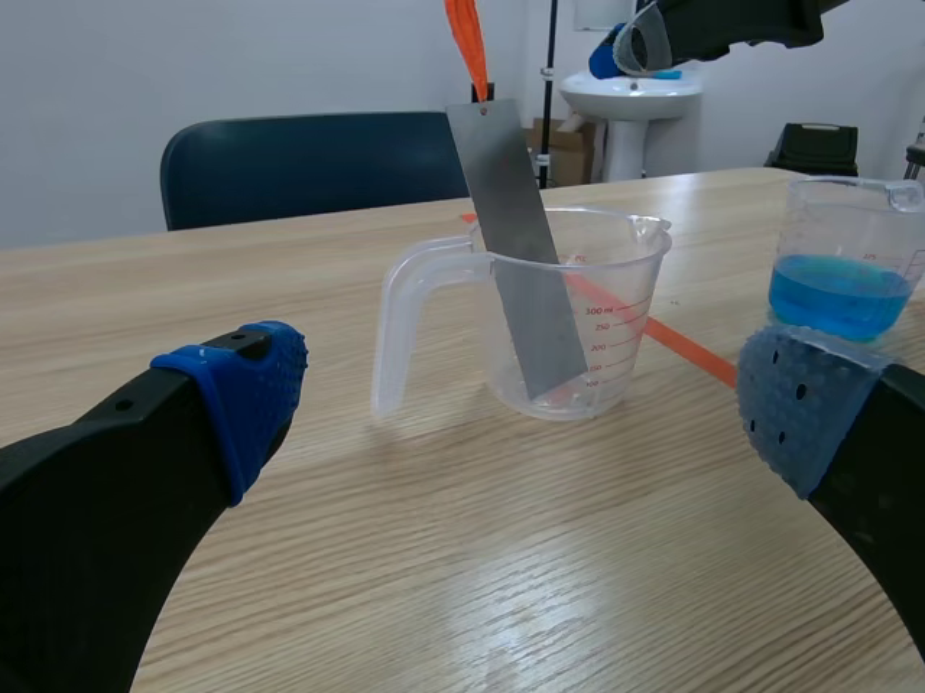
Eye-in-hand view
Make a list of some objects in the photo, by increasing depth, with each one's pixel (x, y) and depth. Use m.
clear plastic measuring cup: [652, 262], 0.236 m
clear plastic measuring cup: [850, 259], 0.327 m
blue liquid: [850, 299], 0.340 m
dark blue chair: [252, 169], 0.682 m
white pedestal sink: [629, 104], 2.086 m
cardboard box: [571, 153], 2.234 m

